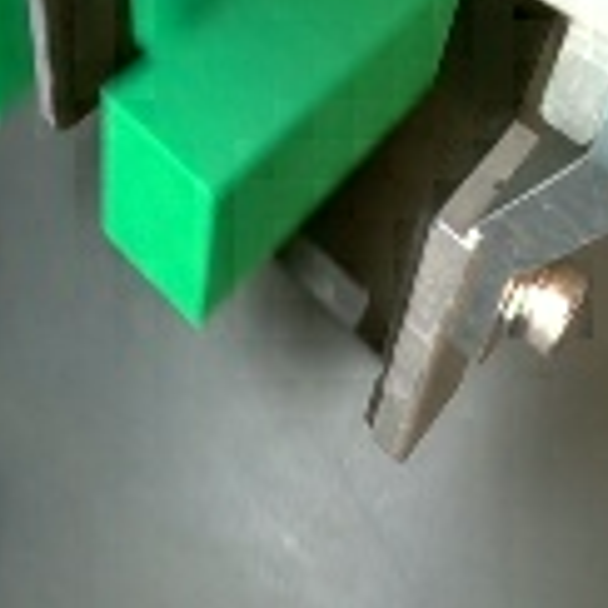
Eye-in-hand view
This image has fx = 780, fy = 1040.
What depth would a depth sensor at the camera report for the surface at (505, 221)? Round it. Tell me briefly. Around 11 cm.
Which has the larger distance to the camera, the surface at (72, 137) or the surface at (401, 550)? Tell me briefly. It would be the surface at (72, 137).
From the camera's point of view, which is nearer: the surface at (530, 156) or the surface at (436, 500)? Tell me briefly. That's the surface at (530, 156).
